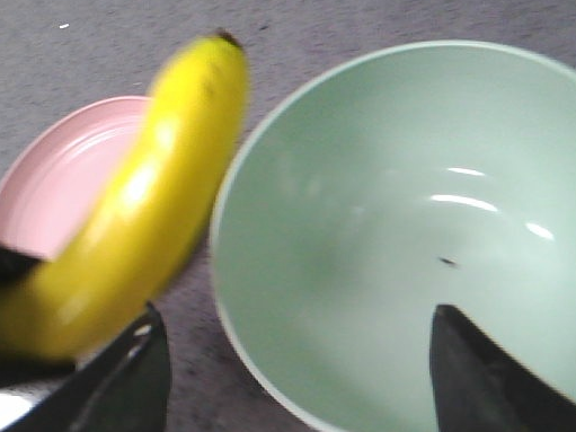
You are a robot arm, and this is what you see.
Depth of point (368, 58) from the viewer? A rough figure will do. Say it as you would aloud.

Eleven inches

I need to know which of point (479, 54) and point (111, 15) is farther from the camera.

Point (111, 15)

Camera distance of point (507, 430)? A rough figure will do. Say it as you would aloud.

Three inches

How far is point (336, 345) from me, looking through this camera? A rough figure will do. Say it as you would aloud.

Eleven inches

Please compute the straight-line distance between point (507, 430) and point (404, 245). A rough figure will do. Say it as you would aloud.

Ten inches

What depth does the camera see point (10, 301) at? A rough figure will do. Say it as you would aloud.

Nine inches

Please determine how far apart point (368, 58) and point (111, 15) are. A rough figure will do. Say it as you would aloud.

Sixteen inches

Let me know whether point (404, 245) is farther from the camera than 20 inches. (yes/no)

No

